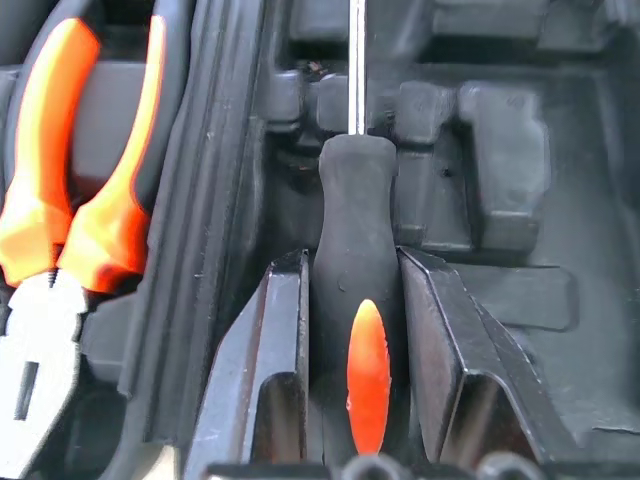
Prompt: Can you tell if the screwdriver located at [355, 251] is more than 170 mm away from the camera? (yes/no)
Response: No

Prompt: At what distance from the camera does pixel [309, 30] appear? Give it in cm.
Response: 12.8

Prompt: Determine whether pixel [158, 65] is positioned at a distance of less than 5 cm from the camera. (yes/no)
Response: No

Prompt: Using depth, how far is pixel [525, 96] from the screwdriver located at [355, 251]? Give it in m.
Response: 0.076

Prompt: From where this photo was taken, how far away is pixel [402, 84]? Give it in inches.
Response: 4.7

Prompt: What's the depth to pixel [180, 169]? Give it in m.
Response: 0.108

